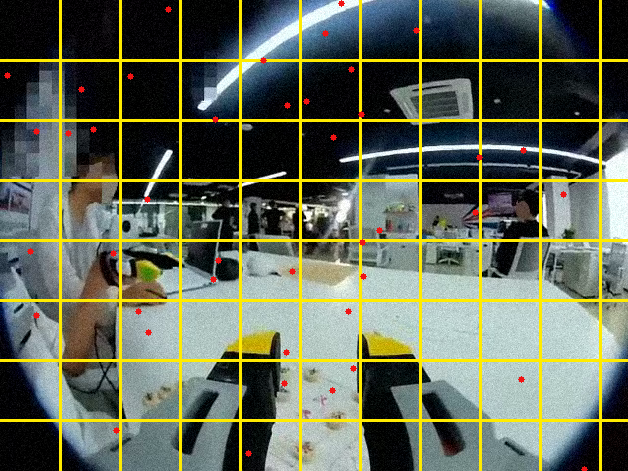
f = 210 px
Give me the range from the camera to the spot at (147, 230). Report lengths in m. 4.21 m
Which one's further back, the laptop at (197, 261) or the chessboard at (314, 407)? The laptop
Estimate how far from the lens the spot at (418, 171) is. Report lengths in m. 4.80 m
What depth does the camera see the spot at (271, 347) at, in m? 0.09 m
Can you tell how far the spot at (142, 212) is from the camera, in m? 4.17 m
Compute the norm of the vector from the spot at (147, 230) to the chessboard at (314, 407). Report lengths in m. 6.08 m
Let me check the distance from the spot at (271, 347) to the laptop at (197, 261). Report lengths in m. 0.94 m
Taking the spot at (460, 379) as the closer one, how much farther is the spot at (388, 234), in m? 3.57 m
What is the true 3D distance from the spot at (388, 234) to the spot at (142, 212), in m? 6.19 m
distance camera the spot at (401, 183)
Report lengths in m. 4.02 m
